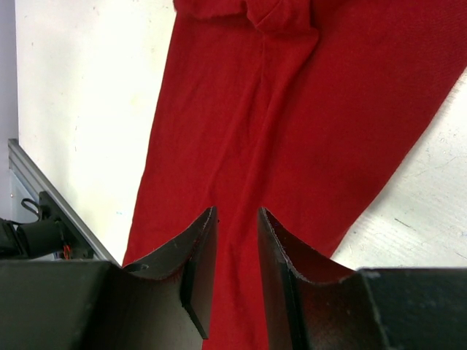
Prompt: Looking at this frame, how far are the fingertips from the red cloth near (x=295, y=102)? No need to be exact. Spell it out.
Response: Ten centimetres.

